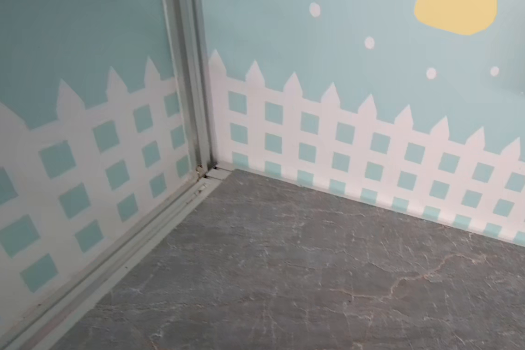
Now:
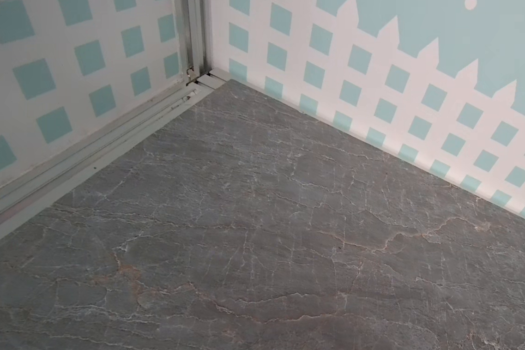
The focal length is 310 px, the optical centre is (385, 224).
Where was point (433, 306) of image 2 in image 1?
[444, 341]
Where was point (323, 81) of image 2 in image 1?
[316, 155]
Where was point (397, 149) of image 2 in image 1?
[389, 203]
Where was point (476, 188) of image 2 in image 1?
[468, 225]
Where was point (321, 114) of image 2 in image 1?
[317, 184]
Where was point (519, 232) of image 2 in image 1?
[514, 258]
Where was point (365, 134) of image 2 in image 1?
[359, 194]
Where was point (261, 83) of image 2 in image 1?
[261, 167]
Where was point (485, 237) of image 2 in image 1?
[483, 268]
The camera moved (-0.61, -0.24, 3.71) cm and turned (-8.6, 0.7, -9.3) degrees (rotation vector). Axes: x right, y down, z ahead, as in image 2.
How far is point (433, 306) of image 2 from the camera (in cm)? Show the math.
Match in image 1: (444, 341)
Lens distortion: small, but non-square pixels can throw off triangulation
Depth by eye ~ 34.2 cm
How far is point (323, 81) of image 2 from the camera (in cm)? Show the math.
Match in image 1: (316, 155)
Lens distortion: small, but non-square pixels can throw off triangulation
Depth by eye ~ 47.7 cm
